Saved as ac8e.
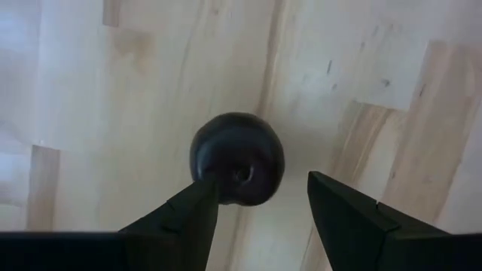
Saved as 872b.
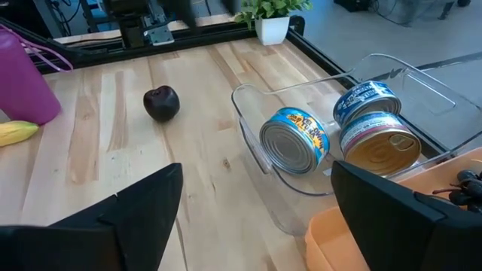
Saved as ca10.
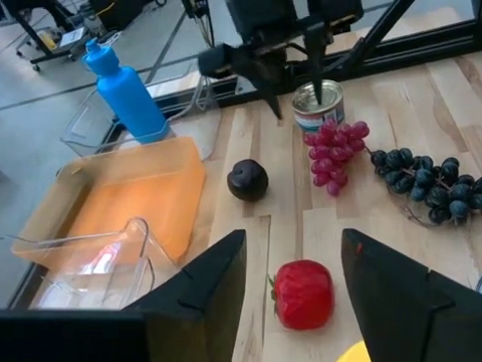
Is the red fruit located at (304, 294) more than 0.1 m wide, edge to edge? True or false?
False
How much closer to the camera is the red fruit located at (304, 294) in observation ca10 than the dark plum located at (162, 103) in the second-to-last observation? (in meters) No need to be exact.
0.08 m
